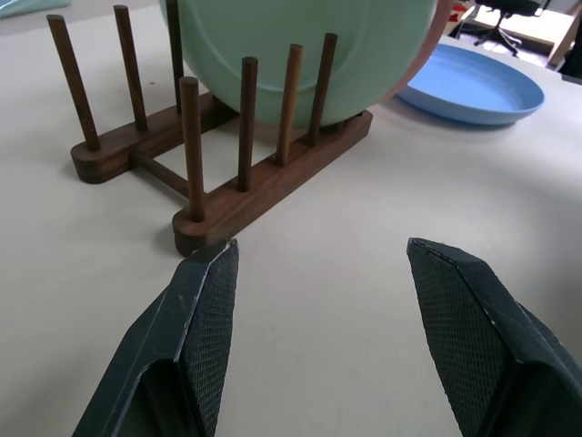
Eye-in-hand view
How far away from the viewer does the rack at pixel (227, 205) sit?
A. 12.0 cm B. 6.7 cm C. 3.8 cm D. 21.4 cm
D.
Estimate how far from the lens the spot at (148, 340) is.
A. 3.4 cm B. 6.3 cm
B.
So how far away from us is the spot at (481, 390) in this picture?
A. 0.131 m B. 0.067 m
B.
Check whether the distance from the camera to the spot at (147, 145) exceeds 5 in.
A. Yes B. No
A.
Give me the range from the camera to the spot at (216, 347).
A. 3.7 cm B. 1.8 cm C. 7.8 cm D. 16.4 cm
C.
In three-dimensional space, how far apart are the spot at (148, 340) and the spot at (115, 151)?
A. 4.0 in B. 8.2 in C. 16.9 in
B.
